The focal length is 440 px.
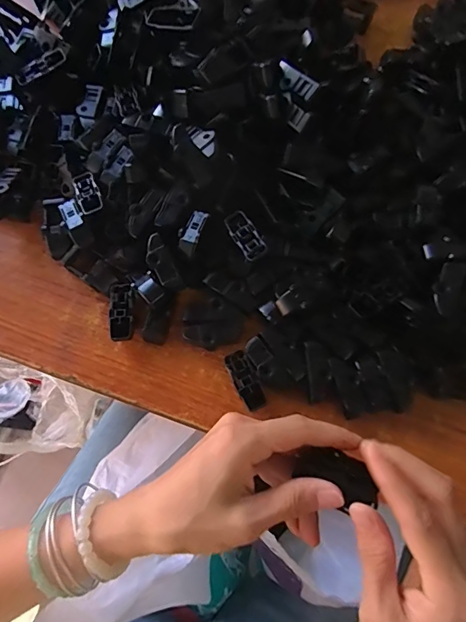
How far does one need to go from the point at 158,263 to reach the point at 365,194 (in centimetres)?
18.0

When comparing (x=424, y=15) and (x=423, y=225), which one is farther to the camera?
(x=424, y=15)

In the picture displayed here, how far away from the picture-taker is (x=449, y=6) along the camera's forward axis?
424mm

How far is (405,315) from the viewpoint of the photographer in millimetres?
323

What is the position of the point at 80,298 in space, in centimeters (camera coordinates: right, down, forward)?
(-12.8, -1.0, 36.8)

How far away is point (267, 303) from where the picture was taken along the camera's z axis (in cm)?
35.2

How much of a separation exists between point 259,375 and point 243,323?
0.044 meters

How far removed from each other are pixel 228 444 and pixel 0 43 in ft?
1.336

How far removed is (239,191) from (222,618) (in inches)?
16.29

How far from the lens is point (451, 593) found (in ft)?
0.673

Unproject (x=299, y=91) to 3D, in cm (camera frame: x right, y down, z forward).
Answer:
(5.5, -17.9, 35.6)

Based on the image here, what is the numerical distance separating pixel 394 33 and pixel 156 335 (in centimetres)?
38.4

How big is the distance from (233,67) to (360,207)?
0.509 feet

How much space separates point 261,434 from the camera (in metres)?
0.240

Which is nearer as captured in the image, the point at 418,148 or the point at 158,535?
the point at 158,535

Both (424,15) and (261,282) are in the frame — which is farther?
(424,15)

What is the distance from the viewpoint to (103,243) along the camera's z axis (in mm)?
349

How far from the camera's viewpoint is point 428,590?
0.211 m

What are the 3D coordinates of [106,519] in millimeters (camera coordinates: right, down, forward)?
(-74, 123, 257)

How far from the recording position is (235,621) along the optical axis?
0.432 metres

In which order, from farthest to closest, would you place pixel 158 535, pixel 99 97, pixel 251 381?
pixel 99 97 > pixel 251 381 > pixel 158 535

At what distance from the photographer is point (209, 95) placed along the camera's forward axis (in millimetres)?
356

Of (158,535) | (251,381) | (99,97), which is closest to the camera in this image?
(158,535)
